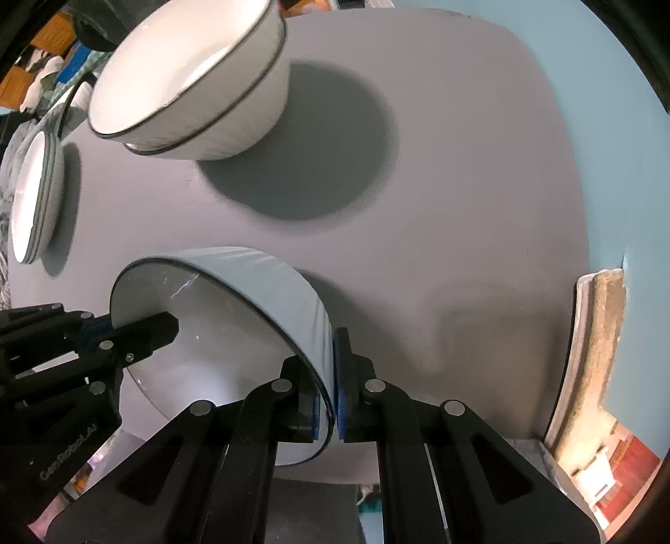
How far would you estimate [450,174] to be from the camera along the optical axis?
0.135 metres

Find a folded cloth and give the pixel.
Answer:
[603,334]

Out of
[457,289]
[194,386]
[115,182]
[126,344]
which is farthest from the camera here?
[115,182]

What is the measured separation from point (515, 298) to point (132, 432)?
379 mm

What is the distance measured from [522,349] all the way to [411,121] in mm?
177

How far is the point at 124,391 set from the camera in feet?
0.585

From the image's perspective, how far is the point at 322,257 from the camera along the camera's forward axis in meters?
0.149

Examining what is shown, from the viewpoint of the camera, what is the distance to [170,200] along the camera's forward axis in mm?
160

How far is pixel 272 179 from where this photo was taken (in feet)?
0.490

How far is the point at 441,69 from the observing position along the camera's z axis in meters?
0.127

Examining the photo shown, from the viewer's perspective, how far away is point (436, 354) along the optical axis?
14.4cm

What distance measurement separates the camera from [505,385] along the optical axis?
144 mm

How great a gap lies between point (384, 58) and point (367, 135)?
0.070m

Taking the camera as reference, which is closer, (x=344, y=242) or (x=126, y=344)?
(x=126, y=344)

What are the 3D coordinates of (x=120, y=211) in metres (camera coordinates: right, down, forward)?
(-0.179, -0.053, 0.168)

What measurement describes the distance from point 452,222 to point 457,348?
0.259 feet

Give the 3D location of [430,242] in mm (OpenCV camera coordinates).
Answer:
(61, -17, 140)

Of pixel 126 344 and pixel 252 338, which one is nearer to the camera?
pixel 126 344
